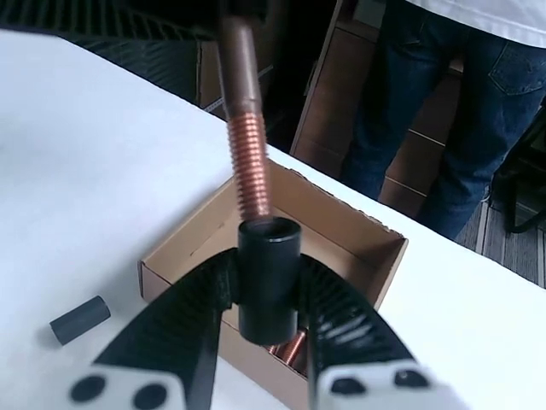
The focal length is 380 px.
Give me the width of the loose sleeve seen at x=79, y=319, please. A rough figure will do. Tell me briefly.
Somewhere near 2 cm.

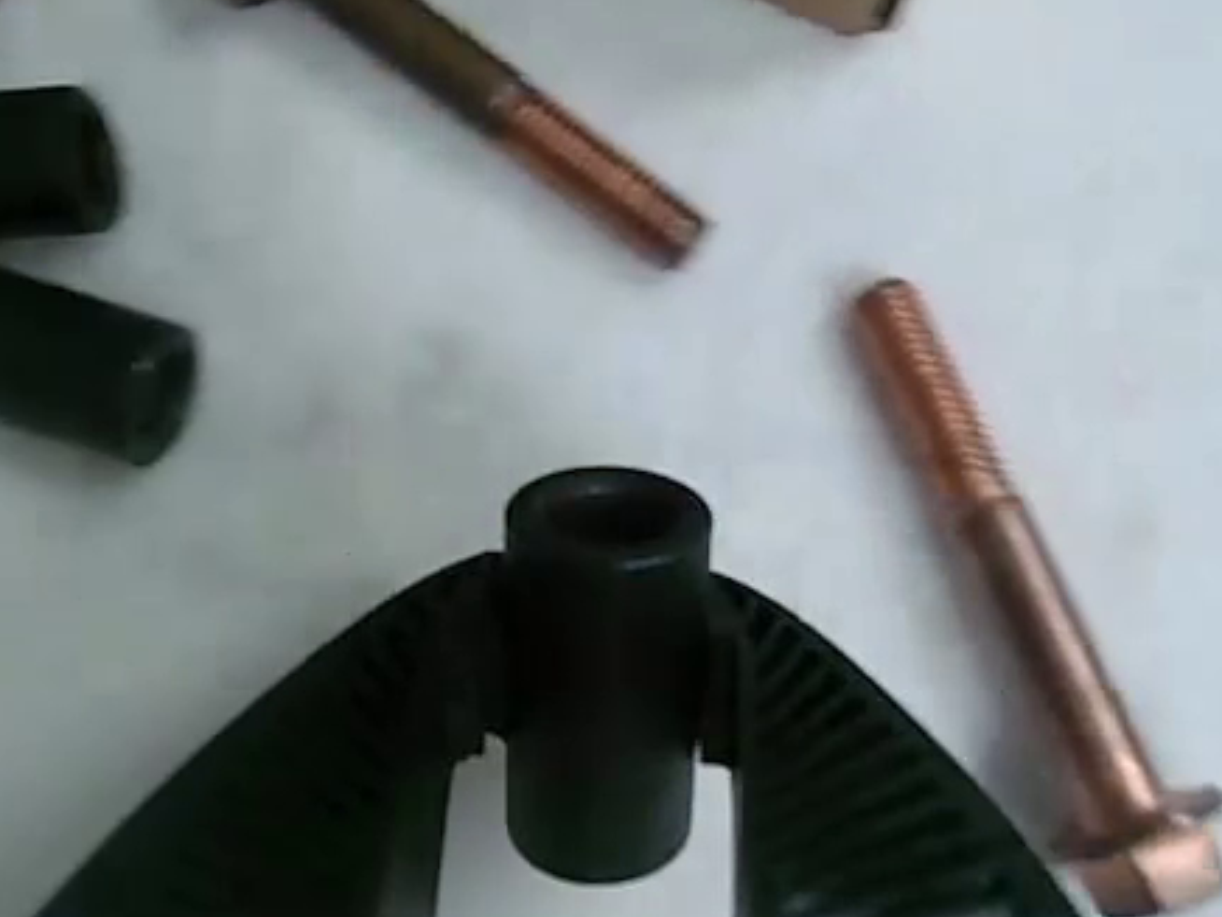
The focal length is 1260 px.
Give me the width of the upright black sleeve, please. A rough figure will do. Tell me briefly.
Somewhere near 2 cm.

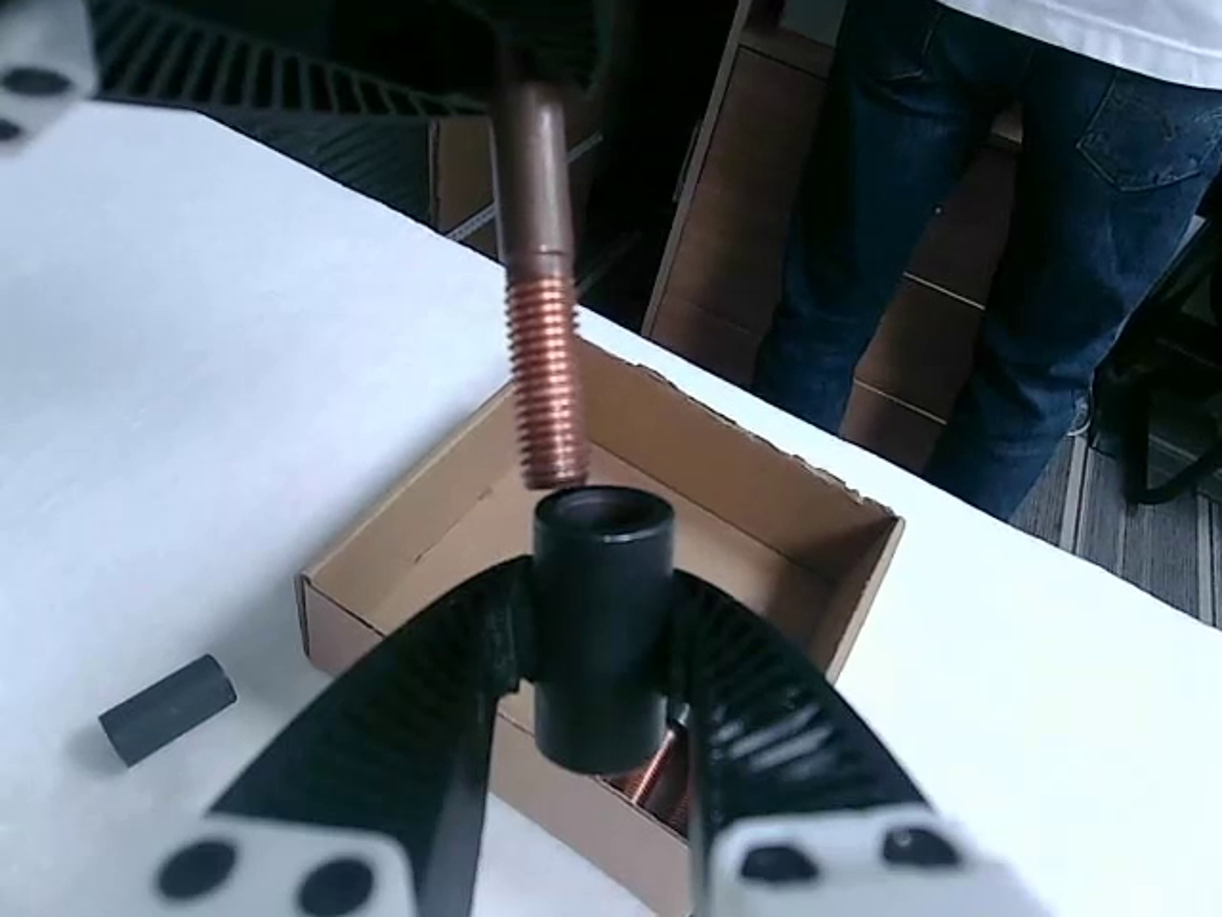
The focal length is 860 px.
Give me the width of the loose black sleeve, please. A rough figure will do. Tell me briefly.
Somewhere near 2 cm.

